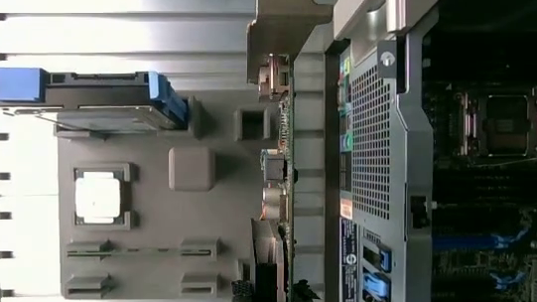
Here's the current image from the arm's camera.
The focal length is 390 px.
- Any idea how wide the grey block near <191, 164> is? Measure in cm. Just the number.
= 3.0
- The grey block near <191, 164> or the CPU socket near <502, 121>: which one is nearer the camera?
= grey block
